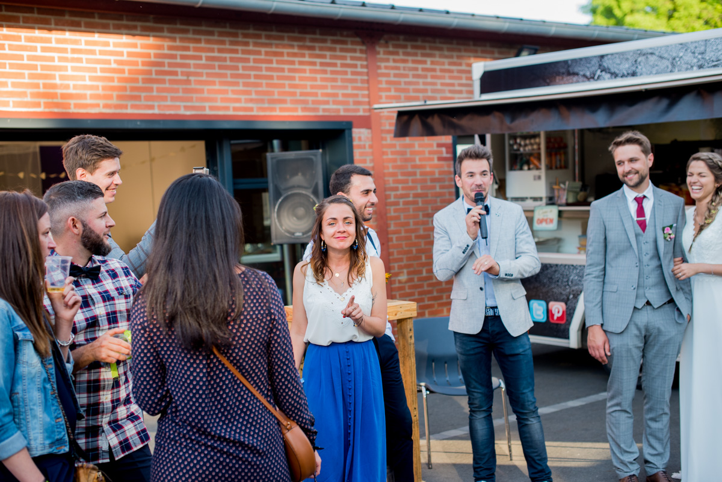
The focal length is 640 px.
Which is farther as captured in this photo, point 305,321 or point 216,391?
point 305,321

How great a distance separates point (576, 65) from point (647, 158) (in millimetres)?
2608

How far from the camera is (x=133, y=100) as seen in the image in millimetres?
6172

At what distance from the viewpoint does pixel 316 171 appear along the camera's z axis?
680cm

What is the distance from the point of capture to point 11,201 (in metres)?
2.01

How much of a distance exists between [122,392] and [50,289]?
578 mm

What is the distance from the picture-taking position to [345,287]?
324cm

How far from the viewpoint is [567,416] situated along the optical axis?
5.39 meters

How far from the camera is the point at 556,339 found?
6.43m

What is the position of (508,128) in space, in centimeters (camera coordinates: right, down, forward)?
(142, -108, 616)

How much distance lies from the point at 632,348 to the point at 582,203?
13.2 ft

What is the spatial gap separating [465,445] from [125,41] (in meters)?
4.79

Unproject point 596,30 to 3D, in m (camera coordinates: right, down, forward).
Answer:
(3.18, -2.84, 8.62)

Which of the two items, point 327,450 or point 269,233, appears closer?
point 327,450

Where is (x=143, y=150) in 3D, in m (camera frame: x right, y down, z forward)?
(-3.78, -1.58, 11.11)

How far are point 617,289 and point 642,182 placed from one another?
667mm

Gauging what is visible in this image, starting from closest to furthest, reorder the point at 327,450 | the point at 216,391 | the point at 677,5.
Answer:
the point at 216,391, the point at 327,450, the point at 677,5

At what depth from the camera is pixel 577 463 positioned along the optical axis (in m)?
4.38

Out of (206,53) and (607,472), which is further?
(206,53)

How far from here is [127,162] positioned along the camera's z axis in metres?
11.0

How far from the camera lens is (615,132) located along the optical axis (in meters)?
8.62

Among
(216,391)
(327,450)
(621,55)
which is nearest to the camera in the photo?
(216,391)

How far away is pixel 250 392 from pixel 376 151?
580 centimetres
